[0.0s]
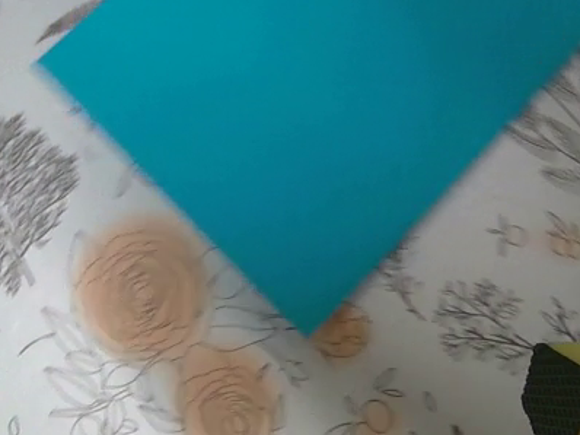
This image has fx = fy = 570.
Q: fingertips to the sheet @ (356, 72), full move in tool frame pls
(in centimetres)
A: Travel 3.0 cm right, 2.7 cm up and 8.0 cm forward.
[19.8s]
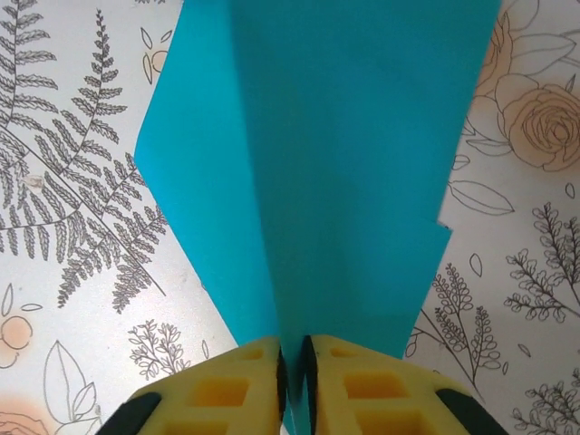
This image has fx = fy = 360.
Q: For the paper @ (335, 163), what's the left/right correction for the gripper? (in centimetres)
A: Around 1.2 cm right.
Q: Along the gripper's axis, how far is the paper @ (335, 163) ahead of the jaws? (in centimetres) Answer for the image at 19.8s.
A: 3.7 cm or so.
